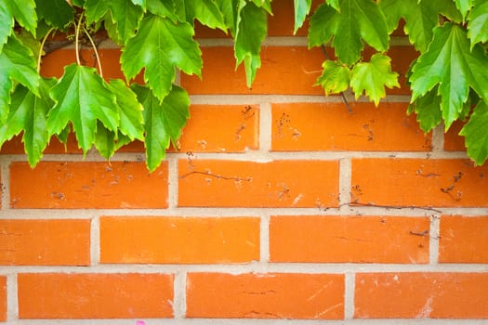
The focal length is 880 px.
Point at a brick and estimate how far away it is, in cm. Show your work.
Location: (258, 184)
Edges: (178, 182), (336, 184)
Span in the image = √((336 − 178)² + (184 − 182)²) = 158 px
Actual span ≈ 21.7 cm
Distance = focal length × actual span ÷ span in the image = 880 × 21.7 ÷ 158 = 120.9 cm
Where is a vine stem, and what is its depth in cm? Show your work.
Location: (77, 39)
Edges: (78, 64), (82, 12)
Span in the image = √((82 − 78)² + (64 − 12)²) = 52 px
Actual span ≈ 6.8 cm
Distance = focal length × actual span ÷ span in the image = 880 × 6.8 ÷ 52 = 115.1 cm
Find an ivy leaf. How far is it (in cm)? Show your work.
Location: (82, 104)
Edges: (75, 64), (89, 148)
Span in the image = √((89 − 75)² + (148 − 64)²) = 85 px
Actual span ≈ 10.6 cm
Distance = focal length × actual span ÷ span in the image = 880 × 10.6 ÷ 85 = 109.7 cm
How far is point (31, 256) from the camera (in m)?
1.215
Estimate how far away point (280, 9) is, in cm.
118.7
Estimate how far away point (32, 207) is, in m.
1.210
